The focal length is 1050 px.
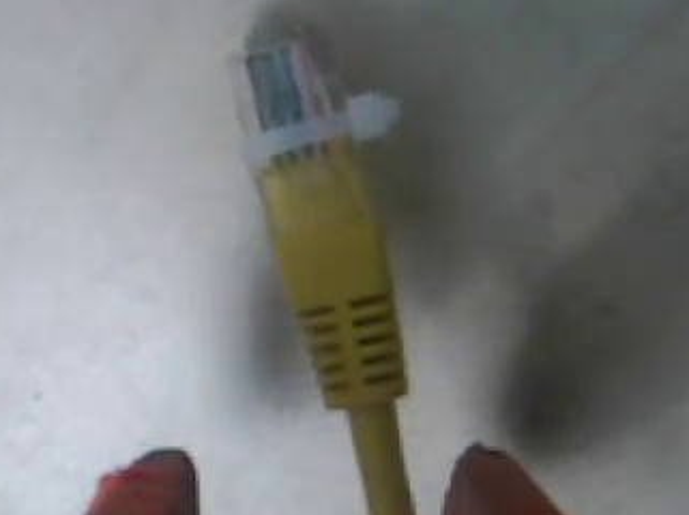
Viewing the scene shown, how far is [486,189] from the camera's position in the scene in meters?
0.118

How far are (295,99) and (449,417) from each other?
0.047 m

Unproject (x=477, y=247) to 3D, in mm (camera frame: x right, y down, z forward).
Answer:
(15, -1, 121)

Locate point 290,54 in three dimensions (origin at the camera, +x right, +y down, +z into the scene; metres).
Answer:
(-0.005, -0.021, 0.107)

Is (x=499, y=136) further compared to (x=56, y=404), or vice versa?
(x=56, y=404)

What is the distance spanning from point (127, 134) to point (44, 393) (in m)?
0.038

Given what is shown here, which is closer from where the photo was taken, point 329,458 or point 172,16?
point 172,16

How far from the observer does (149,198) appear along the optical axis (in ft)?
0.401

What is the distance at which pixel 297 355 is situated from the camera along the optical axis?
0.423 feet

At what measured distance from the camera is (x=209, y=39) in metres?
0.114

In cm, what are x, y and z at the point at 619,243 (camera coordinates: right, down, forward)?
(3.1, -0.2, 11.9)

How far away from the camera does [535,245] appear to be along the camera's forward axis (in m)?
0.120

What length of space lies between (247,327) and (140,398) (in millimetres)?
18

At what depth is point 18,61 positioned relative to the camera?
11.7 centimetres

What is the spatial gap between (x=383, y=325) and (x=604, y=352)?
0.108 feet

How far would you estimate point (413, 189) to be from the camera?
0.390 feet

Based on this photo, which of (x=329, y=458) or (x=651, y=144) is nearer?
(x=651, y=144)

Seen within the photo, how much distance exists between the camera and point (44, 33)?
0.378 ft

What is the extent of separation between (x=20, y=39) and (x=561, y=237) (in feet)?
0.210

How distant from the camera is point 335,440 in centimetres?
13.4
